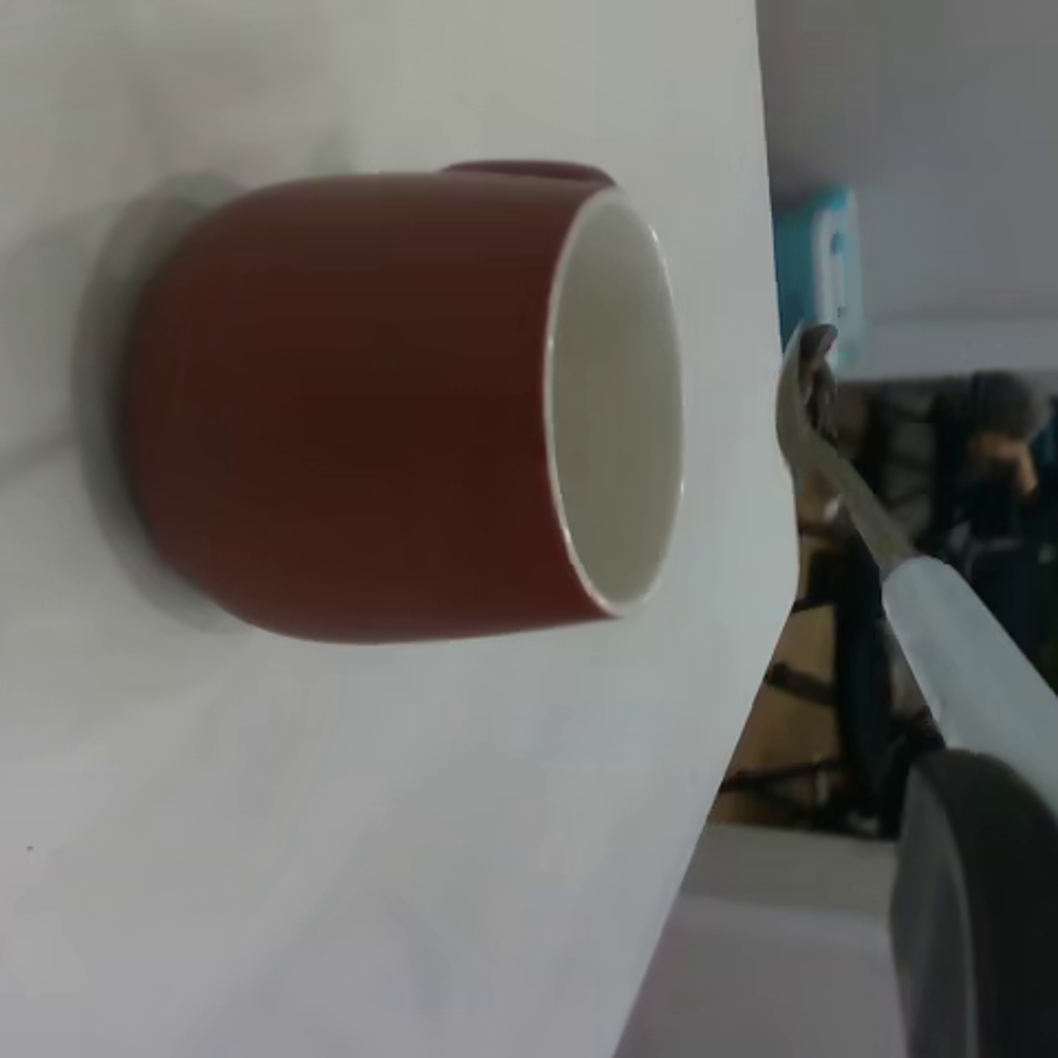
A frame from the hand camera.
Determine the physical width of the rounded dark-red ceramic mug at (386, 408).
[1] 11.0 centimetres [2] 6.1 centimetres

1

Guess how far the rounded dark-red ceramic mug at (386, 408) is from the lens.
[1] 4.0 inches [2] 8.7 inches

2

